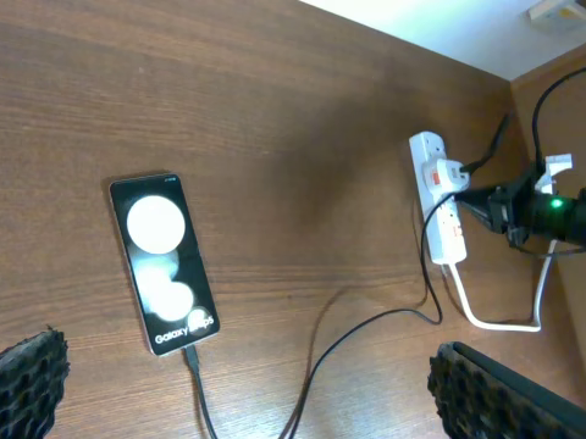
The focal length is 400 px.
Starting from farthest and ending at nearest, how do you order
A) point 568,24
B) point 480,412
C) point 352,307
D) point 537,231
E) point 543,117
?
point 543,117, point 568,24, point 537,231, point 352,307, point 480,412

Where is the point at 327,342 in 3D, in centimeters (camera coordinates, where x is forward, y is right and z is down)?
(46.9, 4.0, 14.4)

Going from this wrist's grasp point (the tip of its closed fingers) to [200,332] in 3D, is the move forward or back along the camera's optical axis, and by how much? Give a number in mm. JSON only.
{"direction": "forward", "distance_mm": 279}

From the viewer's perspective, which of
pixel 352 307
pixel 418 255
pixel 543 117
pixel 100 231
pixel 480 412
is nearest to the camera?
pixel 480 412

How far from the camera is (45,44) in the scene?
0.354m

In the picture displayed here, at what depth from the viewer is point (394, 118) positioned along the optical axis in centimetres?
65.2

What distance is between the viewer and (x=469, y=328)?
63.9cm

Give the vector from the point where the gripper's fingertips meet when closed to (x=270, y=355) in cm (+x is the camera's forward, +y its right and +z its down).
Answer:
(32.5, -1.5, 11.0)

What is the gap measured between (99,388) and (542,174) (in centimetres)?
61.2

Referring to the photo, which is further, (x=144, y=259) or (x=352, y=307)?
(x=352, y=307)

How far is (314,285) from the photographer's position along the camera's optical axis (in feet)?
1.561

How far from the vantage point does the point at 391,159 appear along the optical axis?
62.0cm

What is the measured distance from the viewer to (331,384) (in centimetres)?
45.8

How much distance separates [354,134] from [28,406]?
1.807ft

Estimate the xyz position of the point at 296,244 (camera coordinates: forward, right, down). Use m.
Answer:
(0.474, 0.003, 0.030)

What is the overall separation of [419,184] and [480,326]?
244mm

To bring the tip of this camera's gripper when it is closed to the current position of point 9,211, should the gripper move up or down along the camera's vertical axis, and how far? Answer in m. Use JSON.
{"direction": "up", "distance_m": 0.041}

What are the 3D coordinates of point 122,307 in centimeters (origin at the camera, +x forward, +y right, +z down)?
(34.1, -15.2, 7.9)

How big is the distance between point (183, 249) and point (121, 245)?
0.059 meters

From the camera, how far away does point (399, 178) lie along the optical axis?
0.623 meters

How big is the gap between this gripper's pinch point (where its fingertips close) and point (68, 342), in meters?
0.286

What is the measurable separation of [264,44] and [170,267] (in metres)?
0.326

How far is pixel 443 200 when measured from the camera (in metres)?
0.620

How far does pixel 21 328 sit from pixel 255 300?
21.8 centimetres

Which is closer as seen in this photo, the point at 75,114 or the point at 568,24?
the point at 75,114

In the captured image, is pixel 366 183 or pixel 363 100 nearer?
pixel 366 183

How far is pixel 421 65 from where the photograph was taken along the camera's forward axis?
742 millimetres
